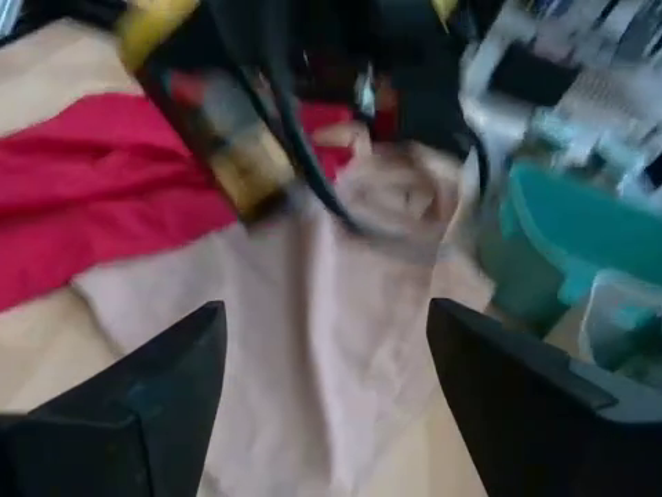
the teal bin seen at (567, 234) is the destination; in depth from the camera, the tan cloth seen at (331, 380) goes farther
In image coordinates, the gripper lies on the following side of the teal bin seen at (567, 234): left.
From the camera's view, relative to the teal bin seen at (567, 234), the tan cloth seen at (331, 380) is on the left.
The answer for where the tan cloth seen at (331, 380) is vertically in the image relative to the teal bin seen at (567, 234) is down.
